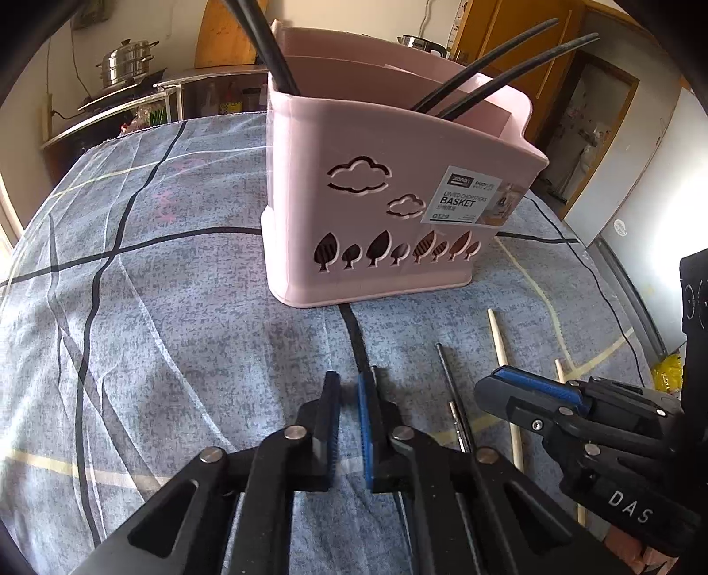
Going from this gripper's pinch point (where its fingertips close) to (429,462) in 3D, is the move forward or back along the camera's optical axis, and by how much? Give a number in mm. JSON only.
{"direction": "back", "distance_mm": 65}

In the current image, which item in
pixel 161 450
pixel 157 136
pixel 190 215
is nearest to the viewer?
pixel 161 450

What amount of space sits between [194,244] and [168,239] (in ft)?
0.08

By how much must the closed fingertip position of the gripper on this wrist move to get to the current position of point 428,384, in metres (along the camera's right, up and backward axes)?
(0.041, -0.005, -0.006)

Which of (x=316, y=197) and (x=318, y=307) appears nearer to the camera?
(x=316, y=197)

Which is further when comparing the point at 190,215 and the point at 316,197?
the point at 190,215

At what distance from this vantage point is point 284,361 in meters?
0.13

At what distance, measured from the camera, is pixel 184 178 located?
0.647ft

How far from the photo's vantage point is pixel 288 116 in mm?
70

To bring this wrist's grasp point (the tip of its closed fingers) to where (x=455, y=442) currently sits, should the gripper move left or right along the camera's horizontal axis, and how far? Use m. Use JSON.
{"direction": "right", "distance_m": 0.054}

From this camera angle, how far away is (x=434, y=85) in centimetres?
10.0

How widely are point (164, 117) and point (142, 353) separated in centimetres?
115.0

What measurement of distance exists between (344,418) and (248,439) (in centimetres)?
4.5

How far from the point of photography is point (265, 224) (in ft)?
0.59

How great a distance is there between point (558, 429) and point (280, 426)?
12.1 centimetres

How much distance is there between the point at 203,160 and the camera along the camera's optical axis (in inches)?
8.72

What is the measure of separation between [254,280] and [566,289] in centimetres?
28.6

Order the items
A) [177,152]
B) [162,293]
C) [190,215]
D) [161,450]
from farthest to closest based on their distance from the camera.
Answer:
[177,152], [190,215], [162,293], [161,450]

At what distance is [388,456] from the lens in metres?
0.07

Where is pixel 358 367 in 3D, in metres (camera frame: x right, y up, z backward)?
(0.004, -0.029, -0.135)

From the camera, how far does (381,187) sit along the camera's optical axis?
10.4cm

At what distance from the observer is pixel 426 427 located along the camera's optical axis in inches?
4.84

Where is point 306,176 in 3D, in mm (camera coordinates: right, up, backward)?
(-16, 49, -91)

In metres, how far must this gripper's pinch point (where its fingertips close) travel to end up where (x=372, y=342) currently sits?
0.03

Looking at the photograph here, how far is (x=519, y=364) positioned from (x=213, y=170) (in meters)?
0.30

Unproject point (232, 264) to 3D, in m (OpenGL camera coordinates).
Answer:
(-0.074, 0.028, -0.156)

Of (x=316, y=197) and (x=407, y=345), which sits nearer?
(x=316, y=197)
